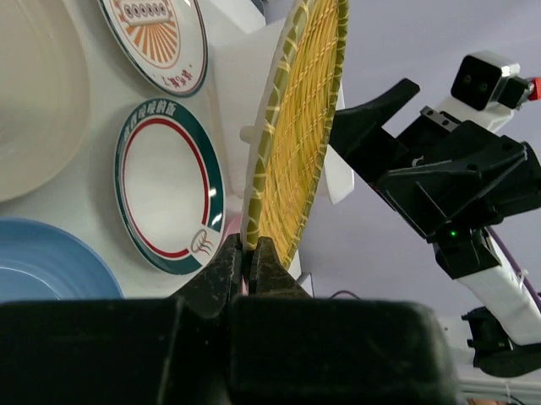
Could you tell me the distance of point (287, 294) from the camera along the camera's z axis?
8.1cm

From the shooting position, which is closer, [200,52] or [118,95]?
[118,95]

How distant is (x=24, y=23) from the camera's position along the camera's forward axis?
24.3cm

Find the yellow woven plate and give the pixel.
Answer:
(300, 126)

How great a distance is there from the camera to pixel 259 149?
0.11 meters

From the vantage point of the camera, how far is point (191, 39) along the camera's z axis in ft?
1.48

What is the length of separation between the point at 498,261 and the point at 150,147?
420 millimetres

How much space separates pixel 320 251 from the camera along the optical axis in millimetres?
912

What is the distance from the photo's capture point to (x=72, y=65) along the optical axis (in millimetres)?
265

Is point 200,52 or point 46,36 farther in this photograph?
point 200,52

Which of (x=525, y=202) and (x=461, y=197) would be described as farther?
(x=525, y=202)

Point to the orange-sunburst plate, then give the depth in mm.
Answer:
(156, 38), 388 mm

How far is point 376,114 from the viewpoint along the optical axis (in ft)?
1.04

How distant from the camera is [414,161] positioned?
0.31 meters

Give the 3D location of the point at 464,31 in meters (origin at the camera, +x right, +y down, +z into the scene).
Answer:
(0.455, -0.396, 0.745)

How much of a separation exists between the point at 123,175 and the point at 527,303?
52.3 centimetres

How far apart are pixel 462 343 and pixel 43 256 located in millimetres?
594

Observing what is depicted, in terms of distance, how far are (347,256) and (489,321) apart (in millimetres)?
397

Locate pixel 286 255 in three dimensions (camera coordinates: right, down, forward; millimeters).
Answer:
(13, 30, 203)
